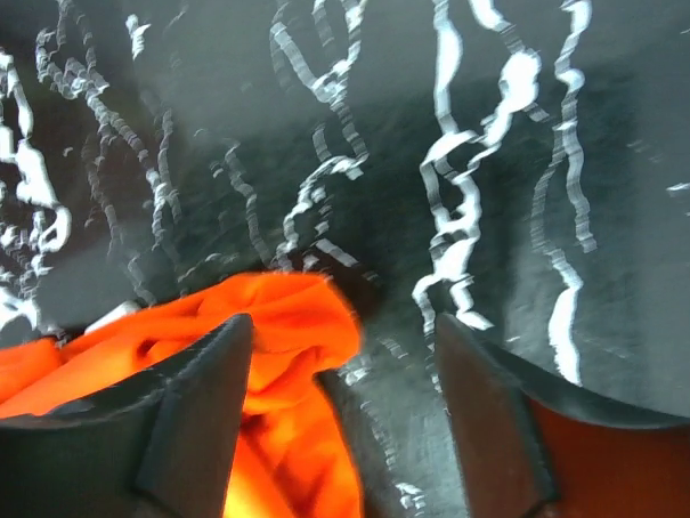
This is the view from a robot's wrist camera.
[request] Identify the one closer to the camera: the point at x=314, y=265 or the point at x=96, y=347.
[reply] the point at x=96, y=347
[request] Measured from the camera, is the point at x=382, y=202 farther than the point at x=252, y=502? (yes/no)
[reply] yes
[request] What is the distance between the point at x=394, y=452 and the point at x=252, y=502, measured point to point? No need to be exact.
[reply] 7 cm
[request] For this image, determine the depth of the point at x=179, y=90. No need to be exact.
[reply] 19 cm
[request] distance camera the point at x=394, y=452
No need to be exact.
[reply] 20 cm
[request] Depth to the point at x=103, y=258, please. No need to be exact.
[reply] 21 cm
